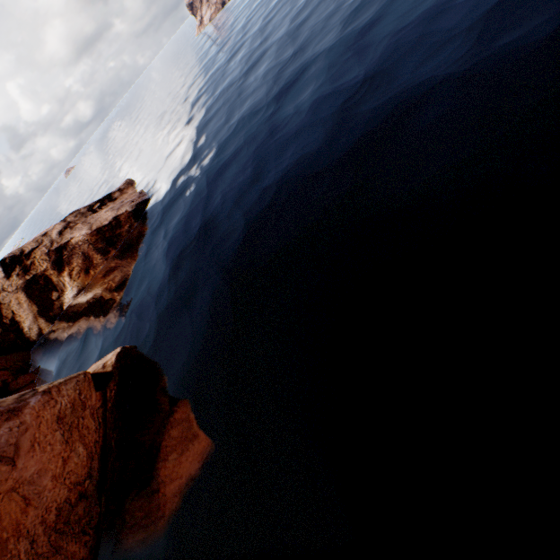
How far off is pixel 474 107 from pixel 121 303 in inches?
1360

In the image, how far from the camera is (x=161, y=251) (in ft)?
105

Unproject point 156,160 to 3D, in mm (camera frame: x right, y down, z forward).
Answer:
(-24519, -23815, 57023)

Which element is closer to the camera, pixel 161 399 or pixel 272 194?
pixel 161 399

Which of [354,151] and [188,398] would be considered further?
[354,151]

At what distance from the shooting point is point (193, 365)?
19.0m

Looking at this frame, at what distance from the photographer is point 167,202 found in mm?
39492

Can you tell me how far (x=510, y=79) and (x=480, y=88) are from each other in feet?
4.19

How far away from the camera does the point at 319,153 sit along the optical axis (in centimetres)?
2212

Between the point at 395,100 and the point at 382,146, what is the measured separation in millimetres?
4310

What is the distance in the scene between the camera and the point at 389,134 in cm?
1829

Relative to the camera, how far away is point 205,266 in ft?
80.2

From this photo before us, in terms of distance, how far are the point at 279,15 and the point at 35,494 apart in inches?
2862

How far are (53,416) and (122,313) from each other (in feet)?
51.2

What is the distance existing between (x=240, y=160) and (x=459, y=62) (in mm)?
20453

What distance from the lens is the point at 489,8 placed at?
18226 millimetres

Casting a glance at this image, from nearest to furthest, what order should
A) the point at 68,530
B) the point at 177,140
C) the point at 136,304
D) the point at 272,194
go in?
the point at 68,530 < the point at 272,194 < the point at 136,304 < the point at 177,140

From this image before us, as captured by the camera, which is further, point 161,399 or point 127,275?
point 127,275

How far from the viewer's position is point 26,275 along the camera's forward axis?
4238 centimetres

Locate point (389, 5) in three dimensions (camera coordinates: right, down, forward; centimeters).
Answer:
(1046, -2632, 2733)

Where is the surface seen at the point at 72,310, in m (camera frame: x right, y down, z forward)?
(-30.44, 4.39, 42.28)

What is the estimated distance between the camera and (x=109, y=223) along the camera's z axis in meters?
42.6

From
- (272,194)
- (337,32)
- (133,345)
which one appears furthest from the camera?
(337,32)
